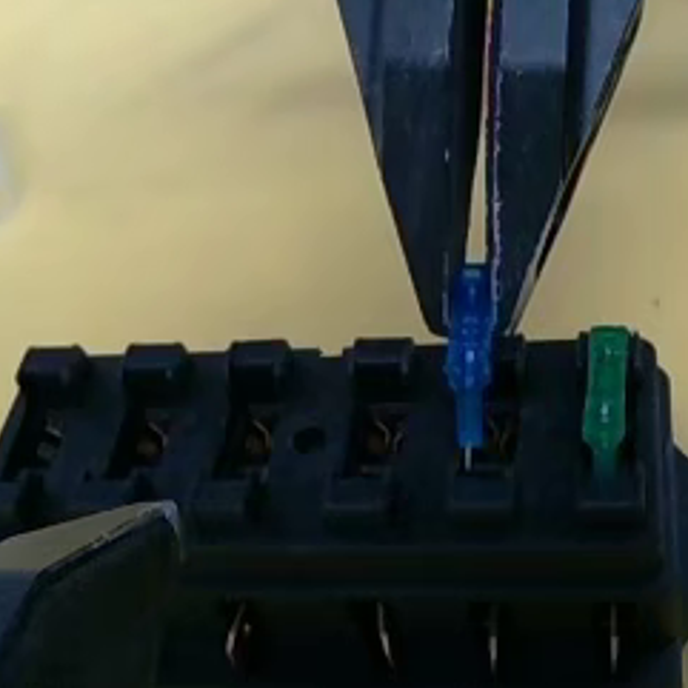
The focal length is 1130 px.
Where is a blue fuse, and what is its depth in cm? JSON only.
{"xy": [472, 378], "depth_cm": 13.2}
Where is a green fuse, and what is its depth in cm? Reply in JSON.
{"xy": [606, 389], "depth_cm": 13.3}
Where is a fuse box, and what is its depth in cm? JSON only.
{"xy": [355, 543], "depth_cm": 13.4}
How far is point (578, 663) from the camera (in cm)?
14.2
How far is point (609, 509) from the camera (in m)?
0.13
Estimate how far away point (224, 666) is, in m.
0.15
